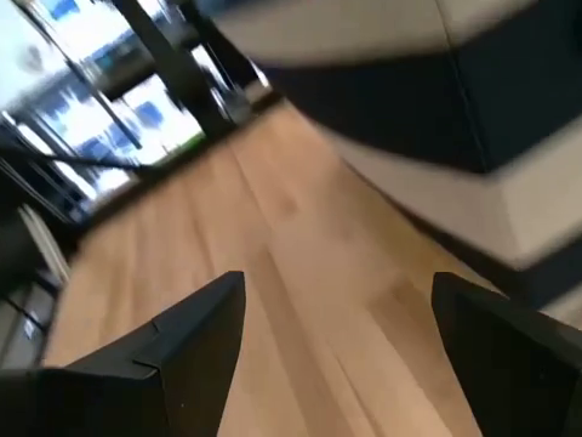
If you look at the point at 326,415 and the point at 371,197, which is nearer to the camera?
the point at 326,415

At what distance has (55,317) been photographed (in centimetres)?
62.2

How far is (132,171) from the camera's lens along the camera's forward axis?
0.789 meters

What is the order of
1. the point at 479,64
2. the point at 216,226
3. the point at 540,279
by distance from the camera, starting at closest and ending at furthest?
1. the point at 479,64
2. the point at 540,279
3. the point at 216,226

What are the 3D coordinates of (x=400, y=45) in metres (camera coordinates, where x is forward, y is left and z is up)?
(0.138, -0.039, 0.061)

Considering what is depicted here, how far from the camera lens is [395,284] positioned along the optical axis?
34.6cm

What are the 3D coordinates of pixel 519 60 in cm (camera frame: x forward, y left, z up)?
(13.2, -7.8, 5.4)

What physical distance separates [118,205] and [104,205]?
0.084 feet

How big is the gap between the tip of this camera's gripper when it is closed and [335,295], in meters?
0.270

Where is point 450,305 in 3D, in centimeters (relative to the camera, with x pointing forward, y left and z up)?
(9.4, -3.9, -2.1)

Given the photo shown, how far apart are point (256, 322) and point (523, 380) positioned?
0.346 meters

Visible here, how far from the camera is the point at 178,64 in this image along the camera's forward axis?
68.7 centimetres

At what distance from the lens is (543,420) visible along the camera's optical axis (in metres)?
0.063

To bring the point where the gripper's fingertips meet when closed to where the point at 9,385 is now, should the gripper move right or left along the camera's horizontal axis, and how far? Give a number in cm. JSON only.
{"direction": "left", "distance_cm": 3.8}

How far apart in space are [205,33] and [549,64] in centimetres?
104.1

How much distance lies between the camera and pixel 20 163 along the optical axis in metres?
0.713

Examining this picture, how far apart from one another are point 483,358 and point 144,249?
61.4 centimetres

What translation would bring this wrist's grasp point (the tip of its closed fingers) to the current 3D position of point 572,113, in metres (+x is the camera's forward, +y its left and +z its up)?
(0.045, -0.100, 0.061)

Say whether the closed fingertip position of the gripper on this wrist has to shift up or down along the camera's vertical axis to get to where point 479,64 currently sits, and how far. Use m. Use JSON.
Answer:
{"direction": "up", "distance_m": 0.070}

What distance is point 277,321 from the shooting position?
0.385m

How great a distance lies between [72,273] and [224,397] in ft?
2.392

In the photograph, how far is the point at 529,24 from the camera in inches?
4.92

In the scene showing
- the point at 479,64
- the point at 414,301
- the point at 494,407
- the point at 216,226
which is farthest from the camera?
the point at 216,226

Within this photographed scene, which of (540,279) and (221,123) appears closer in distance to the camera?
(540,279)

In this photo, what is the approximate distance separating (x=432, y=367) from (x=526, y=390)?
0.778 ft

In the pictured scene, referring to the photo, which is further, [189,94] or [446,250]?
[189,94]

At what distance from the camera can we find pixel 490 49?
0.417 feet
